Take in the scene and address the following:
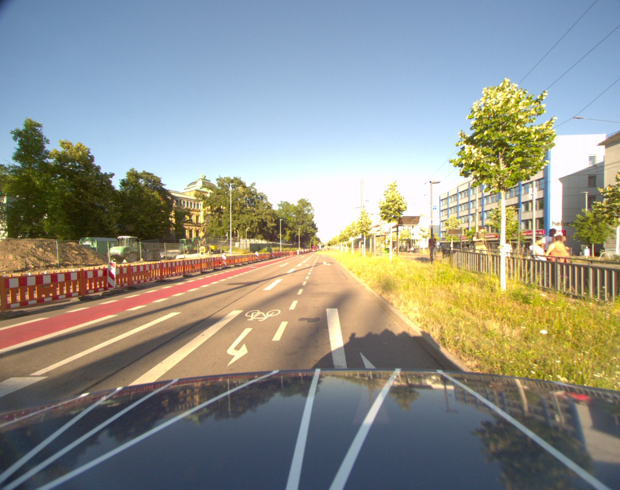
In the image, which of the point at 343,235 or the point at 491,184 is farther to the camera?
the point at 343,235

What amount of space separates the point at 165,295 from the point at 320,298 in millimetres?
6374

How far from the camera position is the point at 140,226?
4312 centimetres

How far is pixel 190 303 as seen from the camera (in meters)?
7.88

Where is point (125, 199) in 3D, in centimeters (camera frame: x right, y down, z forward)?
(-3251, -793, 4328)

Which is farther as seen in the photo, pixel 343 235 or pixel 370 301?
pixel 343 235

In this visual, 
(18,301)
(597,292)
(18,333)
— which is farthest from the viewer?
(18,301)

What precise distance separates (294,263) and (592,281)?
70.7ft

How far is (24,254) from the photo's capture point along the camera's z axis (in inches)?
627

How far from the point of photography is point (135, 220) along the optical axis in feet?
140

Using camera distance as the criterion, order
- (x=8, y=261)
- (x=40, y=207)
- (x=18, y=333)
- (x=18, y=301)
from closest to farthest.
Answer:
1. (x=18, y=333)
2. (x=18, y=301)
3. (x=8, y=261)
4. (x=40, y=207)

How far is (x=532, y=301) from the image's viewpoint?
16.3 feet

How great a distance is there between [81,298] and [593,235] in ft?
149

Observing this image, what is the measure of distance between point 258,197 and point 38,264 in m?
66.2

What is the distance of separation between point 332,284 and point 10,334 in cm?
909

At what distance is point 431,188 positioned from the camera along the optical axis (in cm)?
1281

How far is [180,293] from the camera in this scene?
9798mm

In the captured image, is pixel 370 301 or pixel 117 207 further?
pixel 117 207

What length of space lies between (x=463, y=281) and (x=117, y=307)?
1142cm

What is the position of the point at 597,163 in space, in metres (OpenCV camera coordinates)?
(46.54, -13.09, 36.87)

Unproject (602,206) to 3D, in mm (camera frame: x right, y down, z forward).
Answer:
(19448, -2565, 15026)

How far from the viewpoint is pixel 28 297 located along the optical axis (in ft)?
30.9

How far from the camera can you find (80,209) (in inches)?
1559
